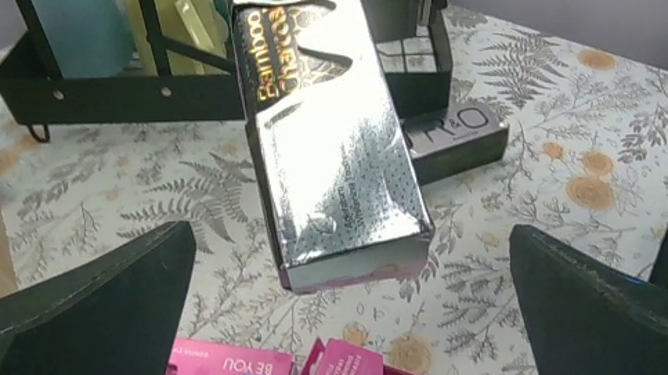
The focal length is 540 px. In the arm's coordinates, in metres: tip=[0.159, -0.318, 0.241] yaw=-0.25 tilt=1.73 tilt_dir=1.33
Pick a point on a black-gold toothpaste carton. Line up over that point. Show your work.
Black-gold toothpaste carton: pixel (346, 213)
Going straight down, the gripper lands at: (350, 259)
Error right in the image ≈ -0.001 m
Error up in the image ≈ 0.012 m
Image right, in the arm's axes = (cos(yaw), sin(yaw)) = (cos(-0.25), sin(-0.25)) = (0.969, -0.247)
Image up, in the arm's axes = (-sin(yaw), cos(yaw)) = (0.247, 0.969)
Move = error right × image right + error up × image up = -0.001 × (0.969, -0.247) + 0.012 × (0.247, 0.969) = (0.002, 0.012) m
Goal = tip + move = (0.159, -0.318) + (0.002, 0.012) = (0.161, -0.306) m
Length of the move = √(0.002² + 0.012²) = 0.012 m
Lined up to begin with (within 0.02 m)? 0.012 < 0.02, so yes
